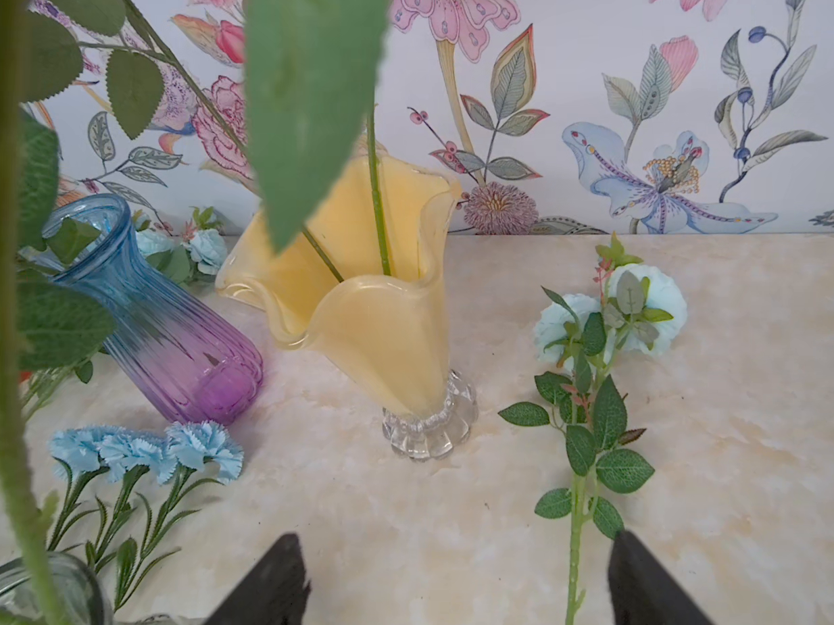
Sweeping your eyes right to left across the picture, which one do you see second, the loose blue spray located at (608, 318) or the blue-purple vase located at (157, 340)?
the blue-purple vase
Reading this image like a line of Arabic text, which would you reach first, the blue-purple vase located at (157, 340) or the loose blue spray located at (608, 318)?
the loose blue spray
